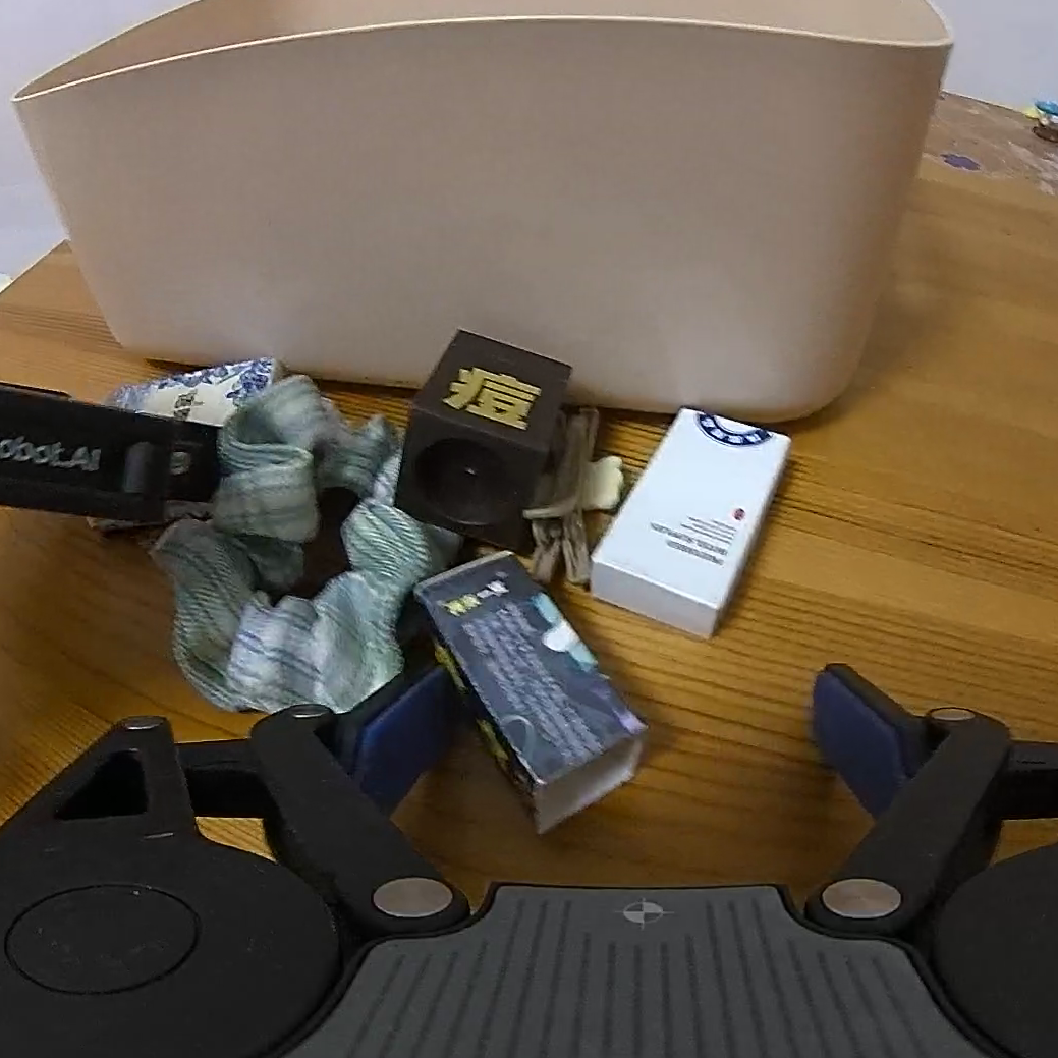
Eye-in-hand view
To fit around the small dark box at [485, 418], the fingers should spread 0.03 meters.
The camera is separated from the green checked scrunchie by 0.14 meters.
